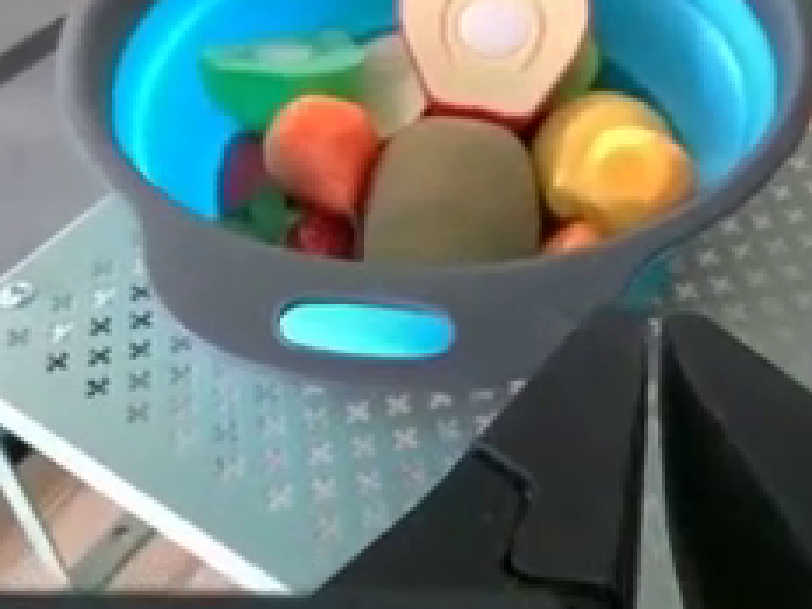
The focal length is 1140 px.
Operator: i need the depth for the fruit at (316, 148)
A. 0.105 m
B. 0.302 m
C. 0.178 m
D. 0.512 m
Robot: B
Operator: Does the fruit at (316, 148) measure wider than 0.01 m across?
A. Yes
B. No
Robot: A
